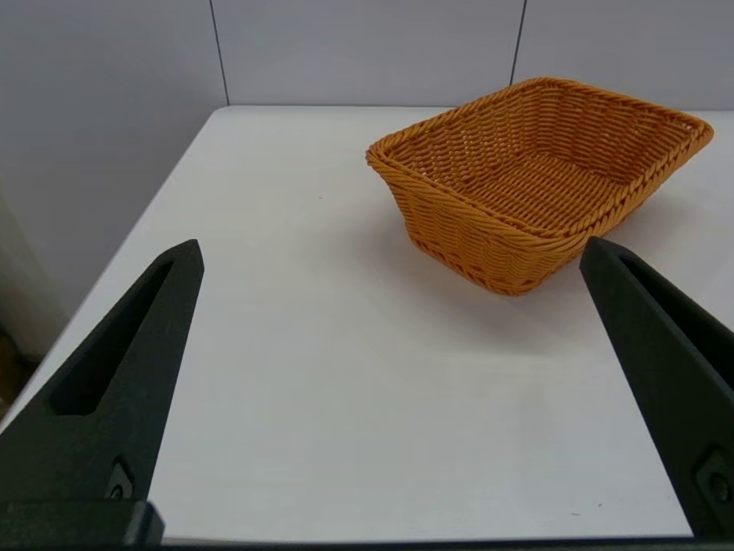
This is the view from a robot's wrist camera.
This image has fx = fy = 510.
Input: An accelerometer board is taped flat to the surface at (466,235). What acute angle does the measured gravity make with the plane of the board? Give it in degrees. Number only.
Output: 19
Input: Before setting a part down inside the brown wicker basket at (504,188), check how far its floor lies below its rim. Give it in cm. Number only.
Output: 8.5
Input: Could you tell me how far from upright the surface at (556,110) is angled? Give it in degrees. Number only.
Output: 6
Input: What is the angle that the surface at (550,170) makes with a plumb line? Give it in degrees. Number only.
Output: 86
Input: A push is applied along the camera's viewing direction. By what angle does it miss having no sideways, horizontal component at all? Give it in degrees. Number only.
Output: 49
